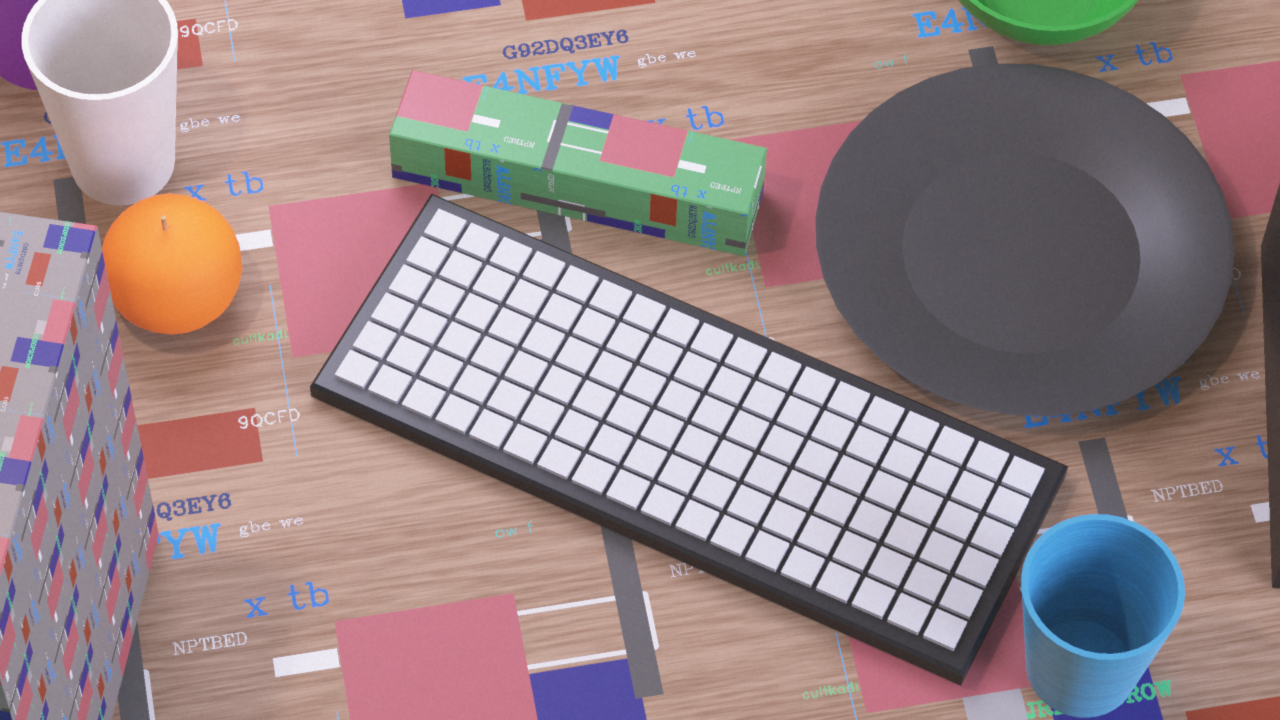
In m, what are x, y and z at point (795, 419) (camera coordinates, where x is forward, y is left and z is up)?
(1.846, -0.078, -0.030)

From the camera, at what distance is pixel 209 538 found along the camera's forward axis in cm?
182.6

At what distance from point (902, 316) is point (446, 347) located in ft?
0.763

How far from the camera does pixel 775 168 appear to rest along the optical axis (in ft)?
6.377

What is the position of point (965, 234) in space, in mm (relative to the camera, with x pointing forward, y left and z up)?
(1920, -169, 65)

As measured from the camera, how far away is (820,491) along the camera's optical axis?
1.829 m

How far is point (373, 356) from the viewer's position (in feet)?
6.114

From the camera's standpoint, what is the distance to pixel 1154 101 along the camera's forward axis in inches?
77.56

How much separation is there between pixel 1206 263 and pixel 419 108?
0.412 metres

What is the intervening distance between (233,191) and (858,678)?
0.422 meters

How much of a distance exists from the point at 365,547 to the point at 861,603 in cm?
24.6

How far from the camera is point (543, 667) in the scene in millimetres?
1793

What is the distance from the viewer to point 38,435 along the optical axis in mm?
1532

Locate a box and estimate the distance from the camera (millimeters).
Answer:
(577, 162), 1894 millimeters

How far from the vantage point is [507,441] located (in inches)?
72.47

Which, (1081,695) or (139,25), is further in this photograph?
(139,25)

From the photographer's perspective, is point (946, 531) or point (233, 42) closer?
point (946, 531)
